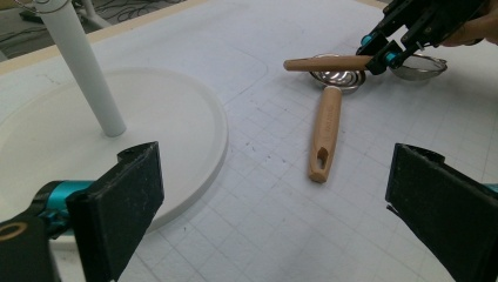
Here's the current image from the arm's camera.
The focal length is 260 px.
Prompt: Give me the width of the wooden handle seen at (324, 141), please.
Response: 2.1 centimetres

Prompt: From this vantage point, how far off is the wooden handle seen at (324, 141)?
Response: 23.2 centimetres

